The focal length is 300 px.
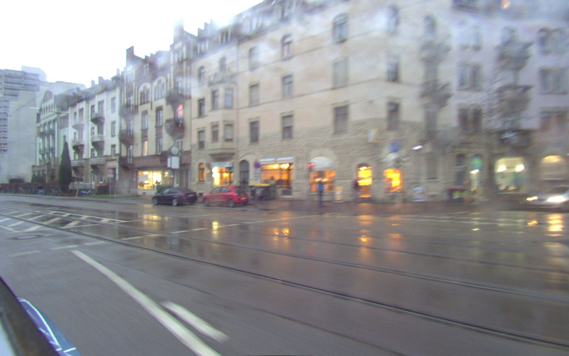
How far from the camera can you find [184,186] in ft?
113

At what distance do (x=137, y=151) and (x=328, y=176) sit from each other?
27.4m

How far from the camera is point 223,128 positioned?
28.7 metres

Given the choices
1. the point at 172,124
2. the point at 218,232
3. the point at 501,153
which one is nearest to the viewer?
the point at 501,153

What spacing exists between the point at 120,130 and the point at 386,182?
38.8 m

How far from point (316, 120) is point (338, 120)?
1767 millimetres

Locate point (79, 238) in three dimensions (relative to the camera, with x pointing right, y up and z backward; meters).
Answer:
(-5.43, -1.63, -8.01)

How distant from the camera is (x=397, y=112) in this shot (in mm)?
21866

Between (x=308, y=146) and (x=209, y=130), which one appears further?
(x=209, y=130)

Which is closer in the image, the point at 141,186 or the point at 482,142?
the point at 482,142

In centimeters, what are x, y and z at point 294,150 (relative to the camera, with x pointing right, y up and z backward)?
(119, 218, -2492)

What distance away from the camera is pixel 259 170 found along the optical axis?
22347 millimetres

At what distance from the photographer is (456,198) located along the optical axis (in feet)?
71.6

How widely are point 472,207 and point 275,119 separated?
53.0 ft

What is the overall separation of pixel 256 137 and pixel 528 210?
67.6 ft

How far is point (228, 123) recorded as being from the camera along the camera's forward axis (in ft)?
94.5

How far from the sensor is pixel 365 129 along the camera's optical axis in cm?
2124

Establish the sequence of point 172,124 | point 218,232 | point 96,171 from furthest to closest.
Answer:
point 96,171, point 172,124, point 218,232

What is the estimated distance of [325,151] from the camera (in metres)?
23.1

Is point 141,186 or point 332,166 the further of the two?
point 141,186

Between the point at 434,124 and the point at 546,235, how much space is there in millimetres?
17027

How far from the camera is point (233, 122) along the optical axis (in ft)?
94.9

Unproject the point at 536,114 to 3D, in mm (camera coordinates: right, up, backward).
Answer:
(21188, 5031, -24415)
